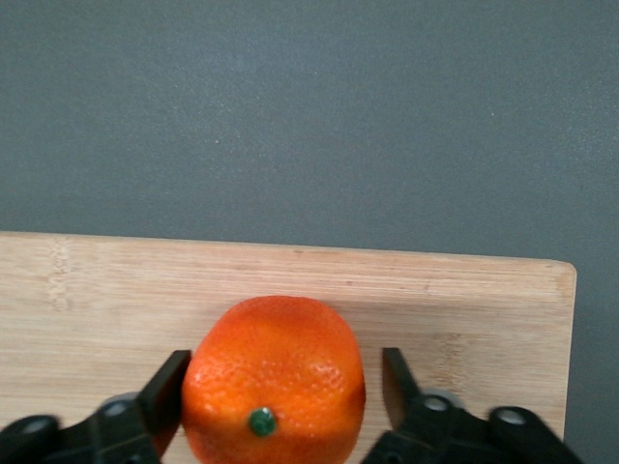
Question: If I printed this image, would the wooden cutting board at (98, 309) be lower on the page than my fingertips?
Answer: No.

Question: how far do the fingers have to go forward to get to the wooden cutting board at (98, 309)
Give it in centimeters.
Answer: 1.5 centimeters more.

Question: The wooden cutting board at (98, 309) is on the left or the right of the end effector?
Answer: Left, that's it.

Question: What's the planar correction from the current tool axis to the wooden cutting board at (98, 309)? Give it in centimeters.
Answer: The gripper should go 9.2 centimeters left and 2.6 centimeters up.

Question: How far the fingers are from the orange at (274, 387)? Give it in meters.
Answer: Estimated at 0.051 meters.

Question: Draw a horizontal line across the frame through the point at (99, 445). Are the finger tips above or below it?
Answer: The finger tips appear above the point at (99, 445) in the frame.

